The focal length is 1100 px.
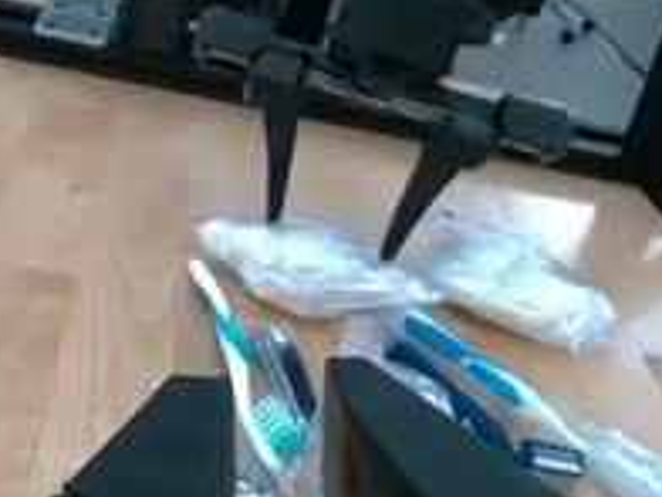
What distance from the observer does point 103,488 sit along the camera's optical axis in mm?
75

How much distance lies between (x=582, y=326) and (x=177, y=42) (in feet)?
1.134

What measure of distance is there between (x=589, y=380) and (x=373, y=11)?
7.92 inches

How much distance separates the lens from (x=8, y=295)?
46.0cm

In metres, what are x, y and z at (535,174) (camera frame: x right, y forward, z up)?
(0.136, 0.776, 0.052)

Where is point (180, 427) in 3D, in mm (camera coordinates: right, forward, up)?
(-12, 87, -14)

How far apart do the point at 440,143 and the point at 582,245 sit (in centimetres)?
19.2

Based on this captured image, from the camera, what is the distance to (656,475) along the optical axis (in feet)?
1.481

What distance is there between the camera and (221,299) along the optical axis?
0.492 m

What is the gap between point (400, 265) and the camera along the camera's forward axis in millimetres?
591

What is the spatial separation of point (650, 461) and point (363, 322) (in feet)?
0.440

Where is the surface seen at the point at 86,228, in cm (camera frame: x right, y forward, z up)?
(-12.2, 53.2, 1.0)

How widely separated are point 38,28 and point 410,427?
2.278ft

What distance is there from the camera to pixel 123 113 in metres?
0.683

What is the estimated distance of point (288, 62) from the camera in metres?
0.514

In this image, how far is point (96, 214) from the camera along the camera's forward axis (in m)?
0.549

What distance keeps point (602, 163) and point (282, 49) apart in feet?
1.182

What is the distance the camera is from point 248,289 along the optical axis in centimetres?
52.2
